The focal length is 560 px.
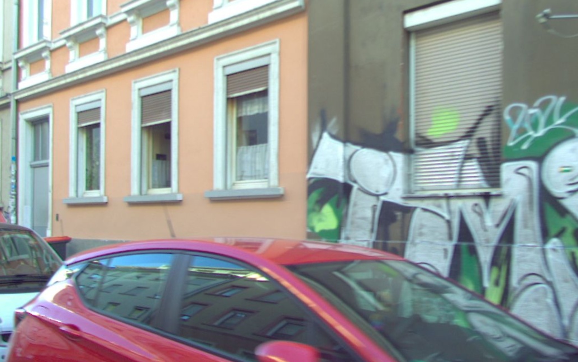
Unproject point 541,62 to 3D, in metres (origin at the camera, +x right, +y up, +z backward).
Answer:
(2.43, 1.10, -5.43)

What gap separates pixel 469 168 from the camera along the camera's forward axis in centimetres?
608

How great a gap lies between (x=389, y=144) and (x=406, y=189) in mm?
561

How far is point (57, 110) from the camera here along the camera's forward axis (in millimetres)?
11749

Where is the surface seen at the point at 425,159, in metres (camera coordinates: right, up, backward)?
(1.56, 0.23, -6.41)

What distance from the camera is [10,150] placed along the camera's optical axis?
1287 cm

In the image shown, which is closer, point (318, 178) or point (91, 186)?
point (318, 178)

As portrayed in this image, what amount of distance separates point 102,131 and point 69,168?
52.5 inches

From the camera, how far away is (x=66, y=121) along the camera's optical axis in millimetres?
11492

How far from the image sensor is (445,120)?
630 cm

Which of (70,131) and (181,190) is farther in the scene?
(70,131)

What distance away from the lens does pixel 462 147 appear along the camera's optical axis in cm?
614

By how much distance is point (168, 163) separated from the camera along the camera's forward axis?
10370 millimetres

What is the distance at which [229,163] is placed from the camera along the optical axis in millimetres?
8443

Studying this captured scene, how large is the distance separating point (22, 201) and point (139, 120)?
4.71m

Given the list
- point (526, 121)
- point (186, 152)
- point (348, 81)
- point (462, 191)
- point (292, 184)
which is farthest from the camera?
point (186, 152)

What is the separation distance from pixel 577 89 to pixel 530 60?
531mm

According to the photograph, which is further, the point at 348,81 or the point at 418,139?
the point at 348,81

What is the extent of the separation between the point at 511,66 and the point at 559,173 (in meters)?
1.14

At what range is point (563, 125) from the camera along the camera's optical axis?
17.4ft

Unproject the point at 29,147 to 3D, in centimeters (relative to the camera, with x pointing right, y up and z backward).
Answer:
(-599, 73, -1285)

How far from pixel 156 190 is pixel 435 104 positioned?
5246 millimetres

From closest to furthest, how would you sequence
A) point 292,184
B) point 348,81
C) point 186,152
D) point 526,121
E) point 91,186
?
point 526,121 → point 348,81 → point 292,184 → point 186,152 → point 91,186
